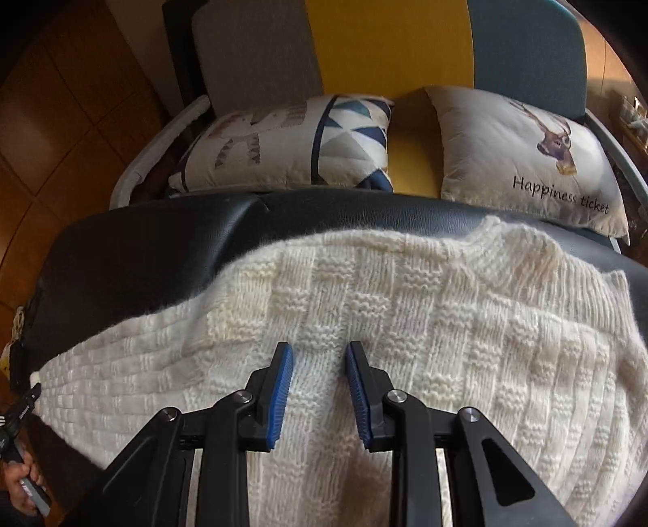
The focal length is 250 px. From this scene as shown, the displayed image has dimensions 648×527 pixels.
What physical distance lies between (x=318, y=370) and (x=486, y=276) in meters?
0.11

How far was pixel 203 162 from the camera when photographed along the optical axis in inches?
18.59

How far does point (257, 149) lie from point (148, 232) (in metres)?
0.28

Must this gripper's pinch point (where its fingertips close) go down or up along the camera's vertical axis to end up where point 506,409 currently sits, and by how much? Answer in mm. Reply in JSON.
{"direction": "down", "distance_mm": 31}

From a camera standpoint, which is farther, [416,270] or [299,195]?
[299,195]

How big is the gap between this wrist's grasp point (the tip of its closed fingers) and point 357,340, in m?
0.02

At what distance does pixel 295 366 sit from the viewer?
0.423ft

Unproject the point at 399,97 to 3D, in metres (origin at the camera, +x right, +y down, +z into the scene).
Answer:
(0.199, -0.463, 0.470)

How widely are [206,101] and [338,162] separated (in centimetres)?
54.5

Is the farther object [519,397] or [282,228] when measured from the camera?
[282,228]

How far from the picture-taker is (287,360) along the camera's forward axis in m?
0.11

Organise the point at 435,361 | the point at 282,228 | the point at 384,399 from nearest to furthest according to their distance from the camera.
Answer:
the point at 384,399, the point at 435,361, the point at 282,228

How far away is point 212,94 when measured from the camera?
0.57 m

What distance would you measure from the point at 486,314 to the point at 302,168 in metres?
0.39

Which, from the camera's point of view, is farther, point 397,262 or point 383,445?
point 397,262

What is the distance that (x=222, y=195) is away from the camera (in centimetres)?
25.0

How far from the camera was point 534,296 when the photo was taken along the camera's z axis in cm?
10.7

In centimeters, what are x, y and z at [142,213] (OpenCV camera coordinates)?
(-26.1, -10.3, 29.1)

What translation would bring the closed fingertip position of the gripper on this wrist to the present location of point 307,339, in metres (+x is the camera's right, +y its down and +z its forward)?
(-0.008, -0.006, 0.004)

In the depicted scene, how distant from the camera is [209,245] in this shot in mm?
217

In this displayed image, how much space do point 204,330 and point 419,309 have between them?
13.1 centimetres

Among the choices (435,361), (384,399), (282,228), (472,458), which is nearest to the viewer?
(472,458)

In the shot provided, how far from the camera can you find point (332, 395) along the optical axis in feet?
0.39

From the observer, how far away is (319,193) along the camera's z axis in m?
0.21

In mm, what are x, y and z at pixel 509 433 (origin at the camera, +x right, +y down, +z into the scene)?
(102, 80, 86)

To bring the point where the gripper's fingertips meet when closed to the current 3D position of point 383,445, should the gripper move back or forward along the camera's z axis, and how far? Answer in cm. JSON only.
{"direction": "back", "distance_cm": 6.4}

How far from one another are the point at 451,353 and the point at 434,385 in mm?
19
